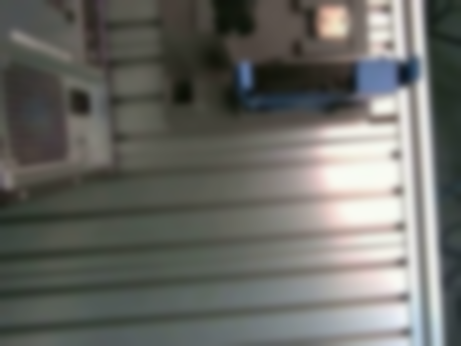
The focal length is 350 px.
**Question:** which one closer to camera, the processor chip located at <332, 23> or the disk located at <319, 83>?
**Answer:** the disk

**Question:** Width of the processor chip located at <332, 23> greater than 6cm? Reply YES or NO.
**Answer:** NO

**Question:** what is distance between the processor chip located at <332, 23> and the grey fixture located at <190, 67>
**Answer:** approx. 15.4cm

